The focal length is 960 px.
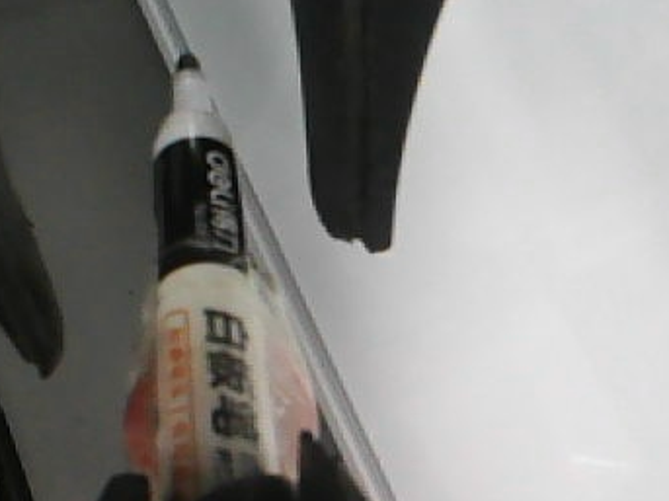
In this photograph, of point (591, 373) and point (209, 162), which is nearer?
point (209, 162)

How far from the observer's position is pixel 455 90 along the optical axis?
1.278 ft

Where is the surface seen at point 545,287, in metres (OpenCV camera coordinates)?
(0.078, 0.014, 0.373)

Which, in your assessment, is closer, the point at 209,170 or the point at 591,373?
the point at 209,170

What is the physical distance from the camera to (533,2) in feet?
1.196

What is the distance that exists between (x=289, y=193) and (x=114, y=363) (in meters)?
0.730

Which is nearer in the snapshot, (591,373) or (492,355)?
(591,373)

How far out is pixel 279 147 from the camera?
0.454m

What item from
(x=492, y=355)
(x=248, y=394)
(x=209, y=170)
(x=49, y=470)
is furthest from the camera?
(x=49, y=470)

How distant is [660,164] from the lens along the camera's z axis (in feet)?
1.121

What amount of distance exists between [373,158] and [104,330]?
1019 millimetres

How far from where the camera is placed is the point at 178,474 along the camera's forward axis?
121mm

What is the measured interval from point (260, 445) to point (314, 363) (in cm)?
32.5

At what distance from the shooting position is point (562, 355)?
0.371 m

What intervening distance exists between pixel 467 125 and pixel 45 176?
903mm

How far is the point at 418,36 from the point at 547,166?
22.5 cm

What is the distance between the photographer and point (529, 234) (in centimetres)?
37.4

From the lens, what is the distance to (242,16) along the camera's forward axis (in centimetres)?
46.1

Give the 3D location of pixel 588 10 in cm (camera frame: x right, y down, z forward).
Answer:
(8.7, -8.3, 35.2)

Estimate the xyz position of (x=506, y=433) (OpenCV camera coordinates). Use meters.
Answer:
(0.067, 0.073, 0.390)

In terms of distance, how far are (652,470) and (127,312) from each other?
87.2 centimetres

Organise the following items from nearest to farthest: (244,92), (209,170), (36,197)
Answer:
1. (209,170)
2. (244,92)
3. (36,197)

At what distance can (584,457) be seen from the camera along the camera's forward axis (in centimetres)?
36.9
